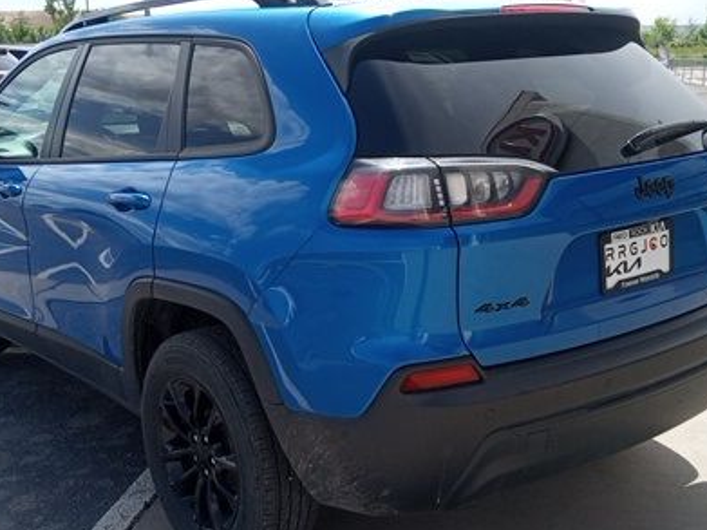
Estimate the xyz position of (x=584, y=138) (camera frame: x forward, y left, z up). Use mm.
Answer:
(2771, -645, 353)

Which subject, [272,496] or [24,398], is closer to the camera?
[272,496]

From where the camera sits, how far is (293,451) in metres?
2.71

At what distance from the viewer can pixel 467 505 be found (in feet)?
8.77

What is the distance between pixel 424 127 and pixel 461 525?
1.54 m

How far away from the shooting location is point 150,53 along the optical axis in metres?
3.51

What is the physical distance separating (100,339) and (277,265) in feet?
4.06

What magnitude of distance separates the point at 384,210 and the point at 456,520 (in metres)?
1.45

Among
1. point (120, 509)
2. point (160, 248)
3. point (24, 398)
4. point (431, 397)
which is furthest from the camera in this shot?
point (24, 398)

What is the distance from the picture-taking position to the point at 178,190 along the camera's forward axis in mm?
3075

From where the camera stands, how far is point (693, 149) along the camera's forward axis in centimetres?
305

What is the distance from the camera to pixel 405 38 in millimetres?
2747

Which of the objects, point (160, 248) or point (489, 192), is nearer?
point (489, 192)

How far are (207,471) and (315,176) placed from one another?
1.12 metres

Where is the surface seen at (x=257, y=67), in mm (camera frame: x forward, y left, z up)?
(2984, 287, 590)

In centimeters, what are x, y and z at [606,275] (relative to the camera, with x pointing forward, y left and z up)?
(275, -70, -3)

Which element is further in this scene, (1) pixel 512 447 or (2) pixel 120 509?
(2) pixel 120 509

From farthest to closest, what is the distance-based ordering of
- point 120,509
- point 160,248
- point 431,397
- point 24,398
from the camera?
point 24,398
point 120,509
point 160,248
point 431,397

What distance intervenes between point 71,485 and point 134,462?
290mm

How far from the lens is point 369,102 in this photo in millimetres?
2651

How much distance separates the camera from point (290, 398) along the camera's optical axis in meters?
2.68

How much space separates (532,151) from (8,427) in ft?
9.65

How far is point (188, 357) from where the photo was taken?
3037 mm
